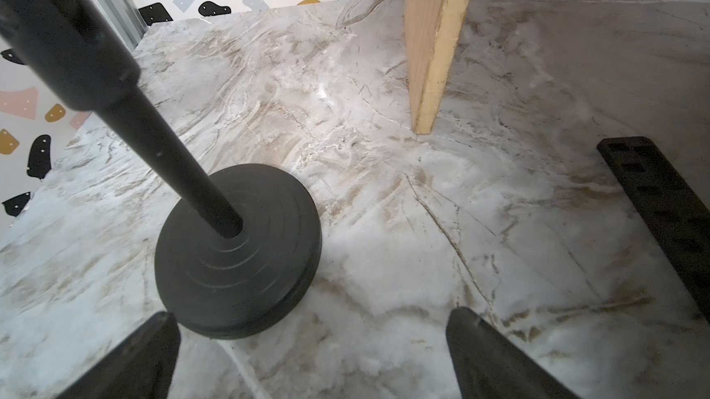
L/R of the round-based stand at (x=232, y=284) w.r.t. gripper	left
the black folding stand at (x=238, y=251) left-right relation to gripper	left
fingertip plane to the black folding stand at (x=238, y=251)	0.067 m
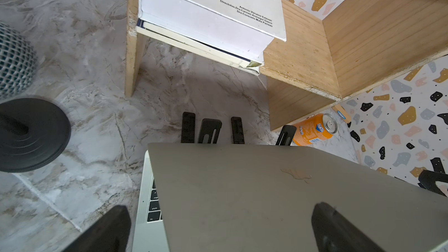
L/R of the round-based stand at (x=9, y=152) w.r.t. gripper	left
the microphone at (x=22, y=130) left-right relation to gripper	left
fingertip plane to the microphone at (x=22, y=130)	0.176 m
